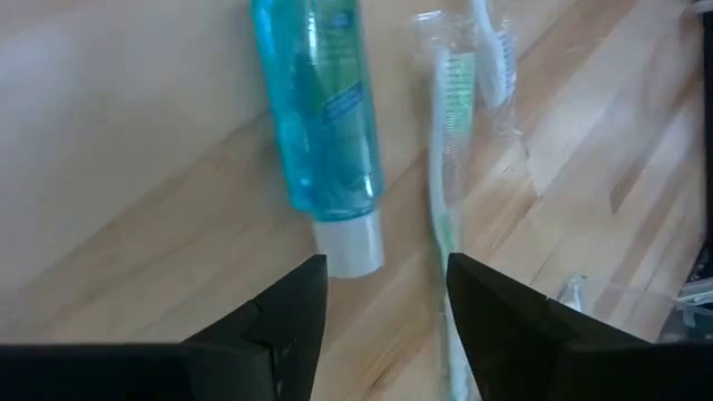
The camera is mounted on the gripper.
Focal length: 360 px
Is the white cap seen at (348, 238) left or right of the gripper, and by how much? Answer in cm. 1.4 cm to the left, approximately.
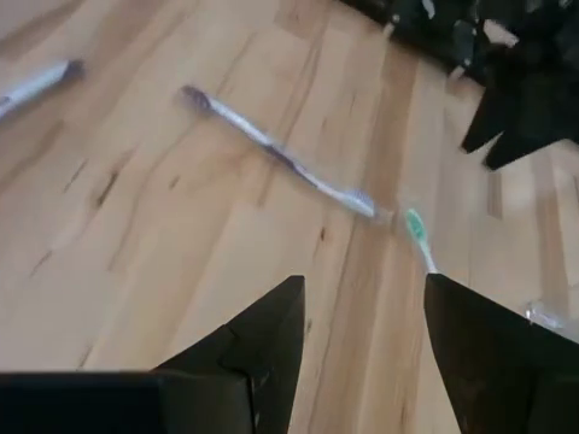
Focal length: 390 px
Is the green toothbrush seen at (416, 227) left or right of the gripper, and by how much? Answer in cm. 6.5 cm to the right, approximately.
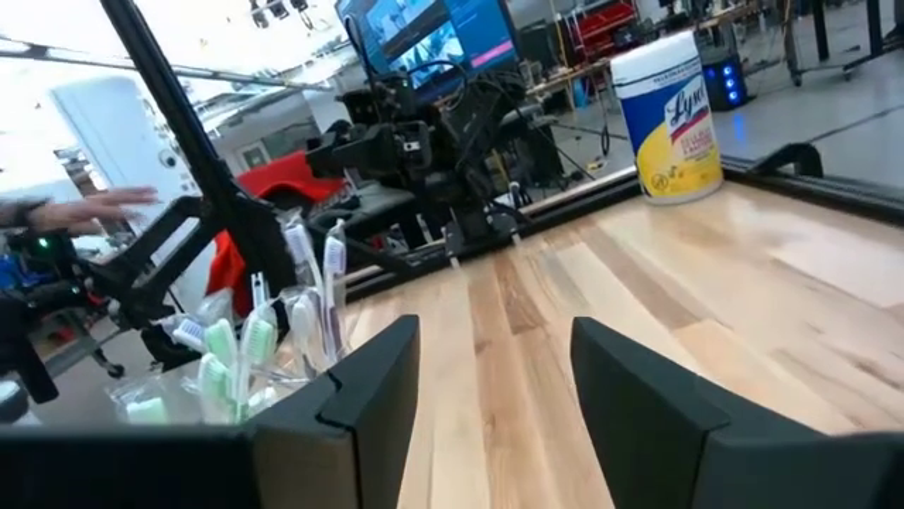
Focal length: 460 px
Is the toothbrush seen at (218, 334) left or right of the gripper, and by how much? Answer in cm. 16.4 cm to the left, approximately.
